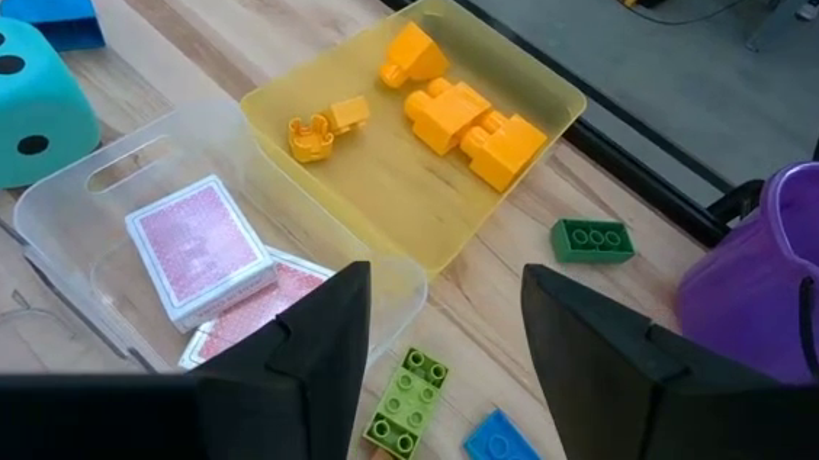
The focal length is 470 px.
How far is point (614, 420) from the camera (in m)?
0.068
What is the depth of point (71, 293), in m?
0.233
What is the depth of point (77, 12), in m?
0.387
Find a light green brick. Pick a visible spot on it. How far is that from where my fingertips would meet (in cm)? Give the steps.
Where the fingertips would meet: pixel (450, 281), depth ≈ 10.9 cm
Light green brick: pixel (407, 402), depth ≈ 29.5 cm
Forward = object depth - fingertip depth = 29.5 - 10.9 = 18.6 cm
Right of the fingertips ≈ -0.9 cm
Down from the fingertips ≈ 10.8 cm
Straight-line distance = √(forward² + right² + down²) = √(18.6² + (-0.9)² + 10.8²) = 21.5 cm
